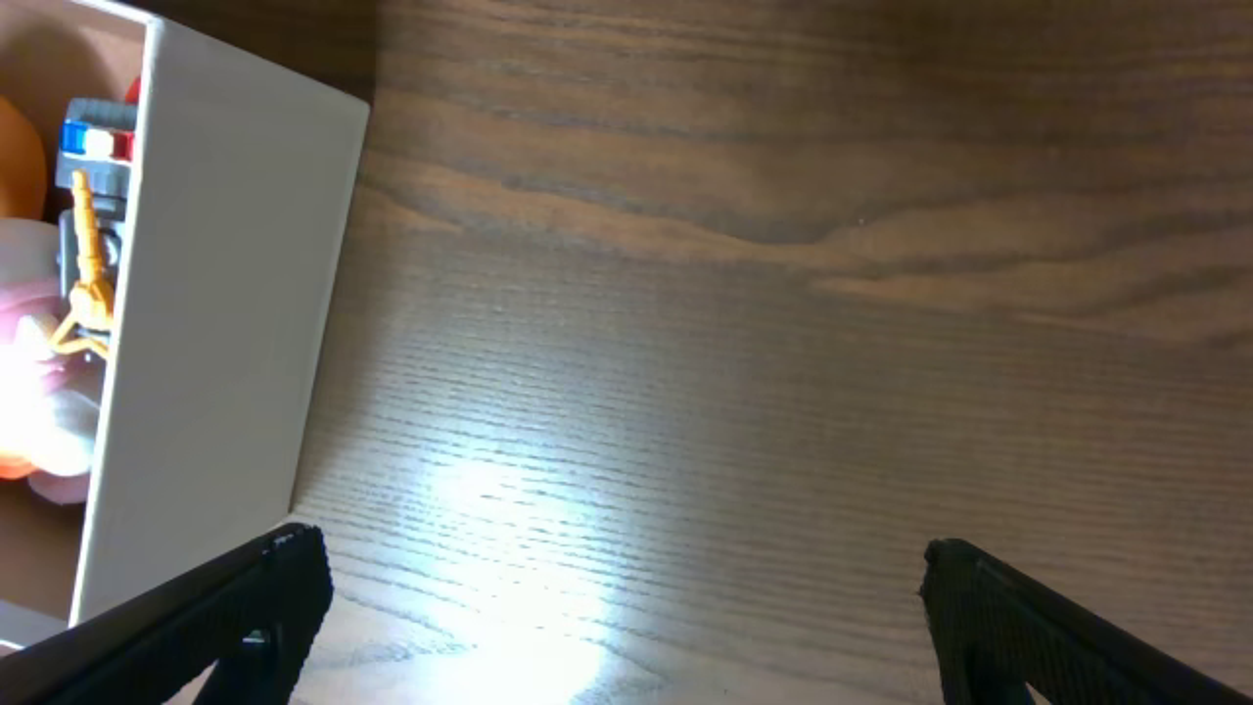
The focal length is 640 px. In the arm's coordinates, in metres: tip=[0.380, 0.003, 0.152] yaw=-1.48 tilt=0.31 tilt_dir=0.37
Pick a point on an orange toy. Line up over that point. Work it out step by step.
Orange toy: at (28, 175)
Spot straight below the gripper: (658, 382)
Error right in the picture ≈ -0.247 m
Error up in the picture ≈ 0.082 m
Picture right, in the arm's axes = (cos(yaw), sin(yaw)) = (cos(-1.48), sin(-1.48)) = (0.091, -0.996)
Picture up, in the arm's axes = (-sin(yaw), cos(yaw)) = (0.996, 0.091)
Move = error right * picture right + error up * picture up = -0.247 * (0.091, -0.996) + 0.082 * (0.996, 0.091) = (0.059, 0.253) m
Goal = tip + move = (0.380, 0.003) + (0.059, 0.253) = (0.439, 0.256) m
Length of the move = sqrt(0.059^2 + 0.253^2) = 0.260 m
Lined up to begin with (within 0.02 m)? 0.260 >= 0.02, so no
